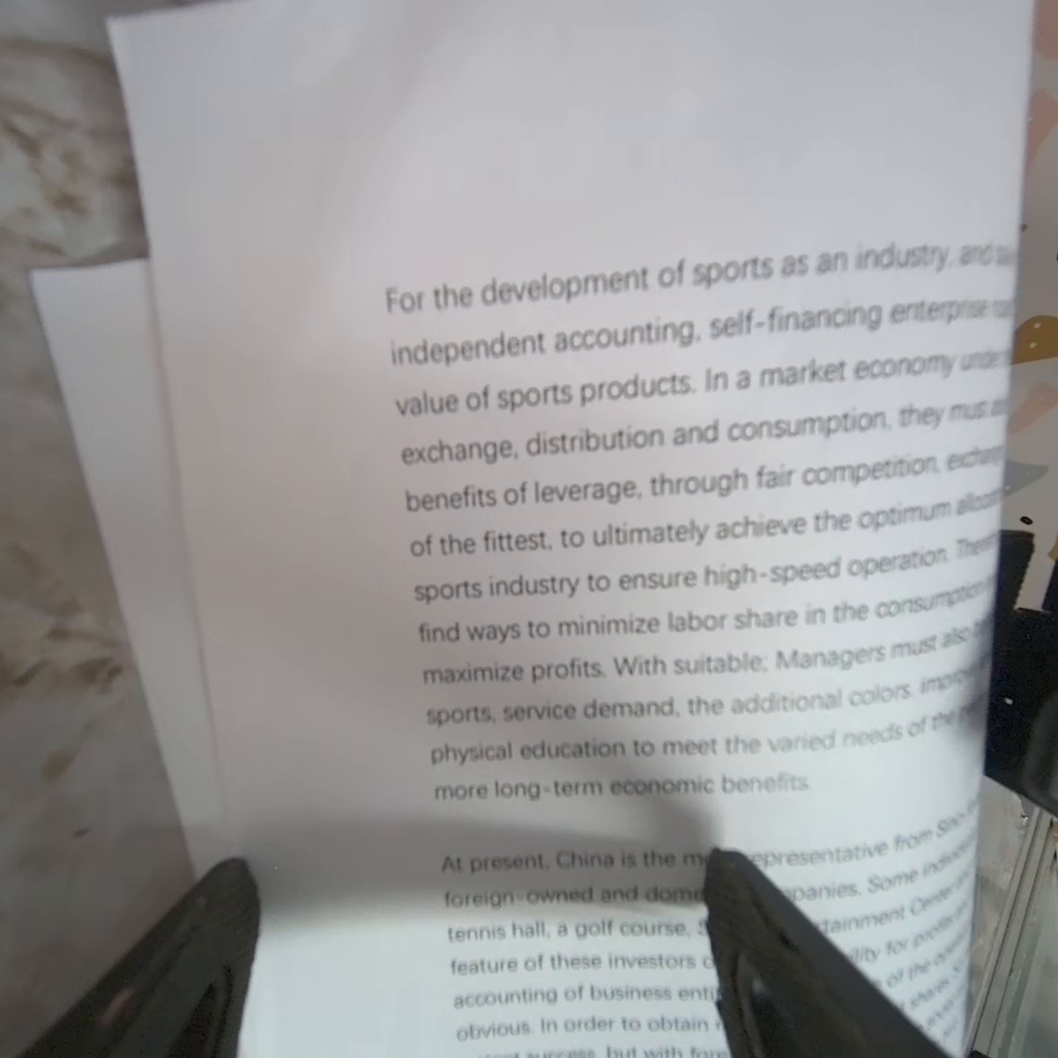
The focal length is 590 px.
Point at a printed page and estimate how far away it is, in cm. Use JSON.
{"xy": [587, 270], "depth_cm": 8.1}
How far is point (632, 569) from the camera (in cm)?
9.0
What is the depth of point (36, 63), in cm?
8.2
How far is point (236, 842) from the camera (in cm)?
9.7
